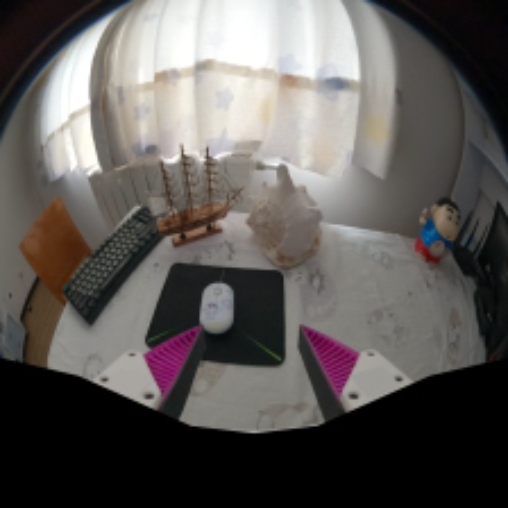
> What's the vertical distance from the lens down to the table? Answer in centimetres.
33.5 cm.
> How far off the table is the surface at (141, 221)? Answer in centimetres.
3.7 cm.
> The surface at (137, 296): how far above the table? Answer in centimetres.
0.0 cm.
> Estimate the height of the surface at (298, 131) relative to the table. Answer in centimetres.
22.4 cm.
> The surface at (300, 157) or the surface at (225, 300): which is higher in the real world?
The surface at (300, 157).
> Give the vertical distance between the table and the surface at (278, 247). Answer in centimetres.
3.7 cm.
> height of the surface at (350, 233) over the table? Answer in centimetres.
0.0 cm.
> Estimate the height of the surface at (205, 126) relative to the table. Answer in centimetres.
22.8 cm.
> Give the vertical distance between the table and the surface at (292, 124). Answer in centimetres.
24.8 cm.
